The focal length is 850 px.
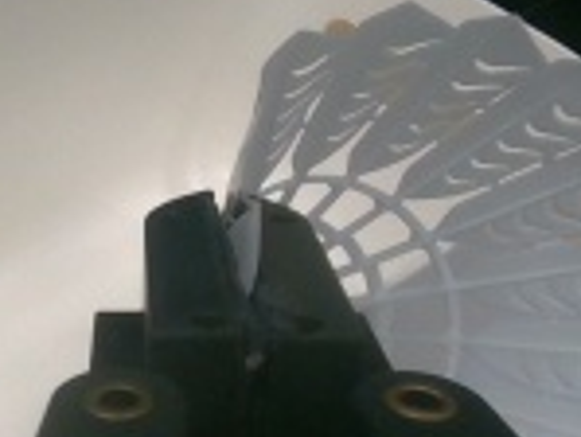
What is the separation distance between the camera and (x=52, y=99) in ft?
1.130

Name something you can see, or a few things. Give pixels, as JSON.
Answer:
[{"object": "shuttlecock", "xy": [485, 212]}]

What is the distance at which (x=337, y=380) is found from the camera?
80mm

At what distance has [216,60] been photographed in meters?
0.394

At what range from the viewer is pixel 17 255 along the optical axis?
1.226 feet

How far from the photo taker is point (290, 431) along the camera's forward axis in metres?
0.079

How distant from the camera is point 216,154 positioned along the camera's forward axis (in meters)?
0.423

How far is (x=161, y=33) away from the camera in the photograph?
0.367 m

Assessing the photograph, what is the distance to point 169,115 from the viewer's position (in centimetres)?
40.3
